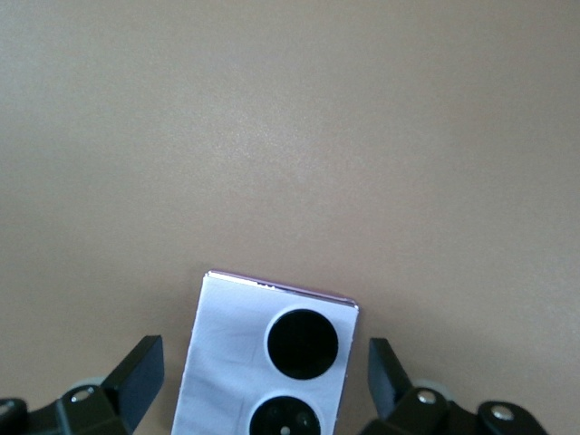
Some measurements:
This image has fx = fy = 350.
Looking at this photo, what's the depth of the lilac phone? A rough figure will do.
0.16 metres.
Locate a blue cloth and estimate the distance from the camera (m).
I can't find the blue cloth in this picture.
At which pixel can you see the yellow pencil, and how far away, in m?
I can't spot any yellow pencil.
